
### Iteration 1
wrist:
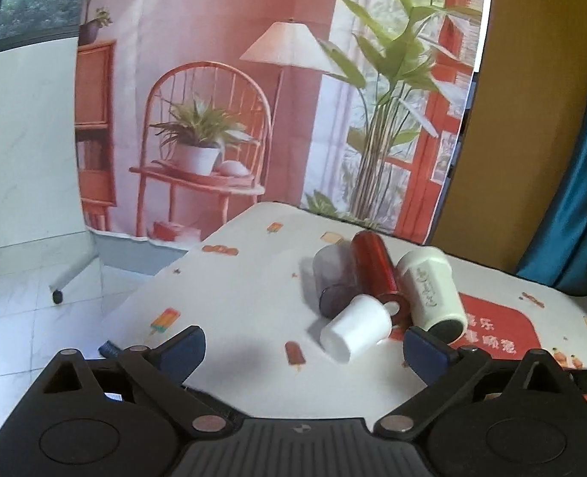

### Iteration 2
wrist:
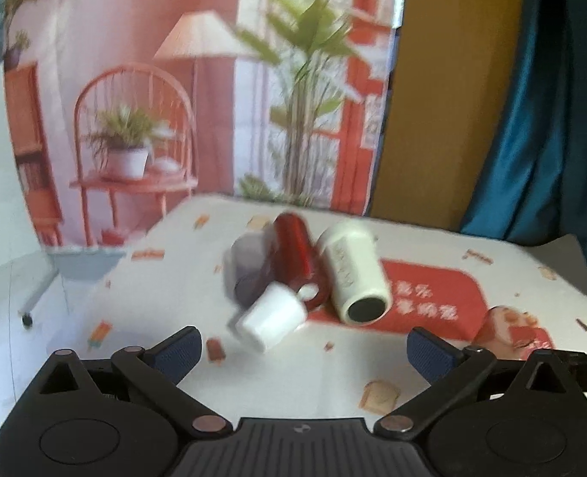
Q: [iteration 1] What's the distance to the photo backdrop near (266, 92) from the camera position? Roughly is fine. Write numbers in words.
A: Seventy-eight centimetres
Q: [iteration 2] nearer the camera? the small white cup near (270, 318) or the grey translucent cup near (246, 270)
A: The small white cup
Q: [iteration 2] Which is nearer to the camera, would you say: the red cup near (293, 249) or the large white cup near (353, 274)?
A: The large white cup
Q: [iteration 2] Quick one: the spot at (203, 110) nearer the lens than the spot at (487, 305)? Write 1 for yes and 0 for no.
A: 0
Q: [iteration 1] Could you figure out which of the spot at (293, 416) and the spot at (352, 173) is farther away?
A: The spot at (352, 173)
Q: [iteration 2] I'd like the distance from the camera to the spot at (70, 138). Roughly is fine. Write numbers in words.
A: Seventy-eight centimetres
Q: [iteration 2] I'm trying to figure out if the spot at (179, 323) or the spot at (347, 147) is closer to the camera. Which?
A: The spot at (179, 323)
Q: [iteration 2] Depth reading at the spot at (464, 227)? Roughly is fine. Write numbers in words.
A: Sixty-seven centimetres
